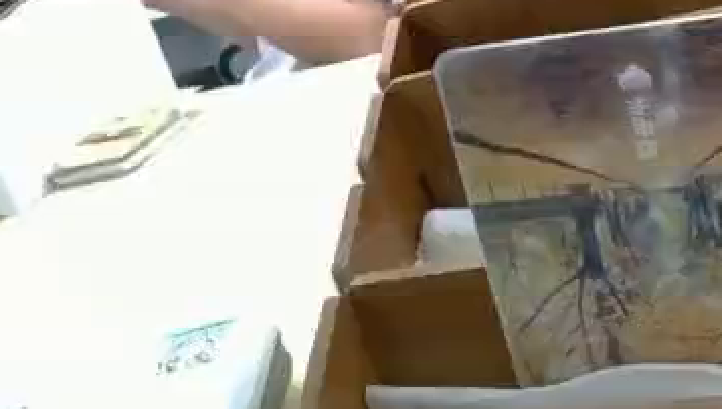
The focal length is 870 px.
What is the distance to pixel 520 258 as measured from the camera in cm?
12.2

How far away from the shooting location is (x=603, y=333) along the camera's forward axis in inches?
4.90

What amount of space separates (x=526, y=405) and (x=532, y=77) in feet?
0.16

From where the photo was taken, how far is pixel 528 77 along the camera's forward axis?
0.11 metres

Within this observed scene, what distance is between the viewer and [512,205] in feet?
0.39

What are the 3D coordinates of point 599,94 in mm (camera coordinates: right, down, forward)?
(30, -14, 105)

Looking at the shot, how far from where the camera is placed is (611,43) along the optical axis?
0.10 m

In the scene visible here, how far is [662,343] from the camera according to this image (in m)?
0.12

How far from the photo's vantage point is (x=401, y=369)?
14.5cm

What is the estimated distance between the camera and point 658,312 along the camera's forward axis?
0.392ft

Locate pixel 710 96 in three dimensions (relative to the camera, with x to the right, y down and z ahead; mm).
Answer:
(42, -13, 100)

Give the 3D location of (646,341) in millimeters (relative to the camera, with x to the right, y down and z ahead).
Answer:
(41, 20, 123)

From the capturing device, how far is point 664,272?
11.6 cm
